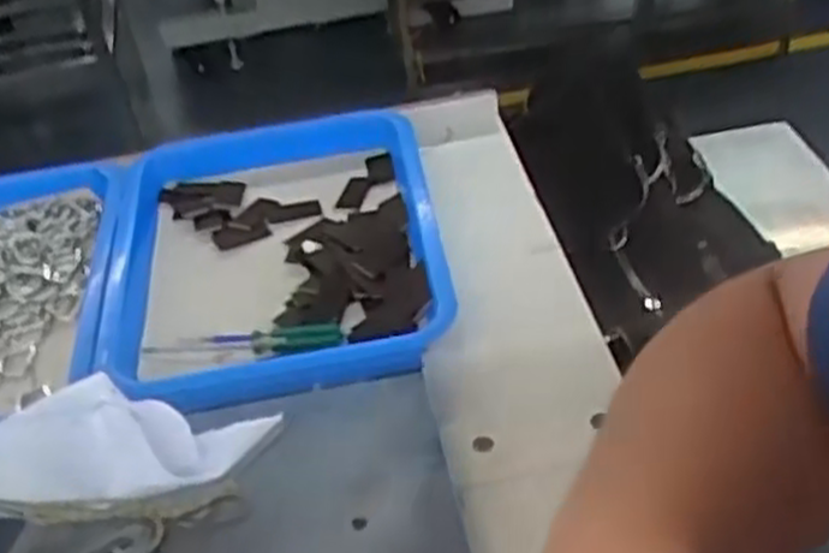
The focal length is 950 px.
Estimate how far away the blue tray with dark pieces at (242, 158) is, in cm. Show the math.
Edges: (105, 294), (456, 294)
Physical size ≈ 24.2 cm
Size in pixels = 456 − 105 = 351 px
Distance from the camera = focal length × physical size ÷ size in pixels = 950 × 24.2 ÷ 351 = 65.5 cm
